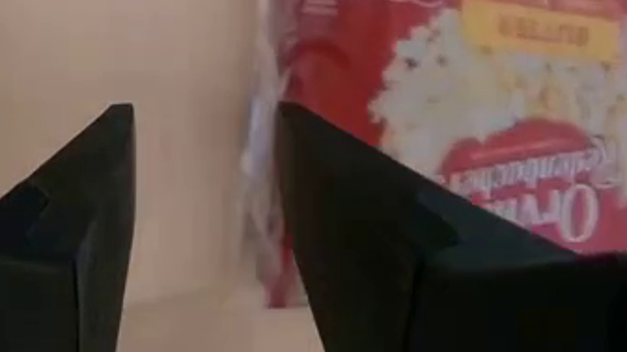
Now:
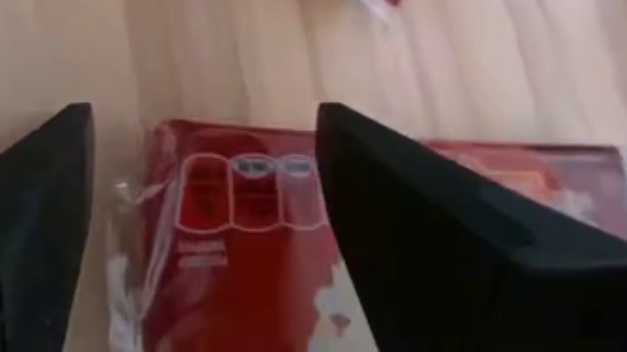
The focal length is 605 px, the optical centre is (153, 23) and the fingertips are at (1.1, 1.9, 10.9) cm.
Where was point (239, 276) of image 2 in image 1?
[344, 24]
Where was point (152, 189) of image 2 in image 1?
out of view
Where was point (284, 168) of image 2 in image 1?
out of view
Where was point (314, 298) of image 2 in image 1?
[394, 45]
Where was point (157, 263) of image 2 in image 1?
[289, 6]
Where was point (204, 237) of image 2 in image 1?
out of view
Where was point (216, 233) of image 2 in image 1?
out of view
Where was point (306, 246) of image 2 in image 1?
[394, 11]
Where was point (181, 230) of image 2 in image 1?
out of view
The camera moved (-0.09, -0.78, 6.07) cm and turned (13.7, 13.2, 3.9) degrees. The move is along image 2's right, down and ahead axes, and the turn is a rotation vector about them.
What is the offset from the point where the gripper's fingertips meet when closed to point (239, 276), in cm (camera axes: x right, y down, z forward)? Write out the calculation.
Match in image 1: (344, 24)
Lens distortion: small
Without the rotation = (344, 24) rotated by (-13.7, -13.2, -3.9) degrees = (206, 160)
Parallax in y = 160 - 276 = -116 px
Pixels from centre = 160 - 23 = 137 px
Depth = (focal length × move down - pixels from centre × move ahead) / parallax = (605 × (-0.78) - 137 × 6.07) / (-116) = (-471.9 - 831.59) / (-116) = -1303.49 / (-116) = 11.2 cm
Right of the camera = (x - centre x) × depth / focal length = (239 - 153) × 11.2 / 605 = 1.6 cm
Down from the camera = (y - centre y) × depth / focal length = (276 - 23) × 11.2 / 605 = 4.7 cm
From the fingertips = (right, down, depth) - fingertips = (1.6, 4.7, 11.2) - (1.1, 1.9, 10.9) = (0.5, 2.8, 0.3) cm
If I closed now, would that point be between the fingertips? no
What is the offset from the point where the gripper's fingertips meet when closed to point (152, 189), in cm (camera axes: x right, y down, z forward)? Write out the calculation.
Match in image 1: out of view, so can't triangulate
Depth by eye ≈ 10.8 cm
Right of the camera = (x - centre x) × depth / focal length = (152 - 153) × 10.8 / 605 = 0.0 cm
Down from the camera = (y - centre y) × depth / focal length = (189 - 23) × 10.8 / 605 = 3.0 cm
From the fingertips = (right, down, depth) - fingertips = (0.0, 3.0, 10.8) - (1.1, 1.9, 10.9) = (-1.1, 1.1, -0.1) cm
If I closed now, would that point be between the fingertips? maybe
